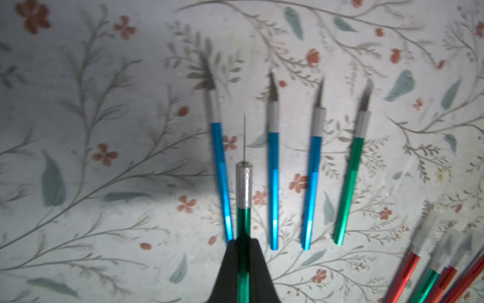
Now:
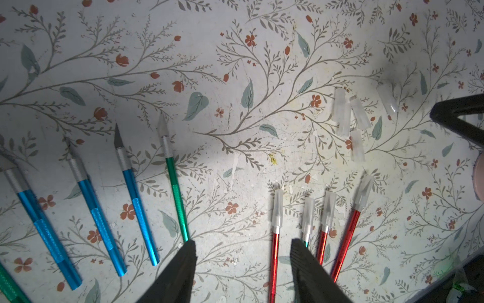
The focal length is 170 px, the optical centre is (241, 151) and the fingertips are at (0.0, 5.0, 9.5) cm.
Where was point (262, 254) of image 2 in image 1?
[390, 270]
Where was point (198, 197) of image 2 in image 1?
[362, 191]
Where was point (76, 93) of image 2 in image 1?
[298, 21]
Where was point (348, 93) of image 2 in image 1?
out of view
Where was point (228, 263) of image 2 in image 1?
[359, 269]
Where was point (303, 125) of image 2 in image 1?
[480, 150]
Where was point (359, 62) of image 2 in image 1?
out of view
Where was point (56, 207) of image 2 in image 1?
[235, 152]
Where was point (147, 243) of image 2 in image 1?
[307, 222]
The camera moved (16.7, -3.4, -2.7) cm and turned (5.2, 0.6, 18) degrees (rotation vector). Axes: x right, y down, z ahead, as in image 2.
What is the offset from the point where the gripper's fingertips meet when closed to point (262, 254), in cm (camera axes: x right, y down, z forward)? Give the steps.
Match in image 1: (390, 270)
Lens distortion: small
With the camera's turn undone = (390, 270) rotated by (-5.2, -0.6, -18) degrees = (428, 237)
Shift in x = 428 - 262 = 166 px
Pixels from centre = 428 - 241 = 187 px
Depth = (focal length * move right - pixels from centre * move ahead) / shift = (170 * 16.7 - 187 * (-2.7)) / 166 = (2839 - (-504.9)) / 166 = 3343.9 / 166 = 20.1 cm
Right of the camera ~ 2.5 cm
Down from the camera ~ 11.4 cm
Offset = (right, down, depth) - fingertips = (2.5, 11.4, 20.1) - (0.0, 5.0, 9.5) = (2.5, 6.4, 10.6) cm
Between the fingers? no
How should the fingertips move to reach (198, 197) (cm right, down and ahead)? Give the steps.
Match in image 1: (362, 191)
Lens distortion: small
With the camera's turn undone = (362, 191) rotated by (-5.2, -0.6, -18) degrees = (370, 167)
Shift in x = 370 - 198 = 172 px
Pixels from centre = 370 - 241 = 129 px
Depth = (focal length * move right - pixels from centre * move ahead) / shift = (170 * 16.7 - 129 * (-2.7)) / 172 = (2839 - (-348.3)) / 172 = 3187.3 / 172 = 18.5 cm
Right of the camera ~ -4.7 cm
Down from the camera ~ 4.7 cm
Offset = (right, down, depth) - fingertips = (-4.7, 4.7, 18.5) - (0.0, 5.0, 9.5) = (-4.7, -0.3, 9.0) cm
Between the fingers? no
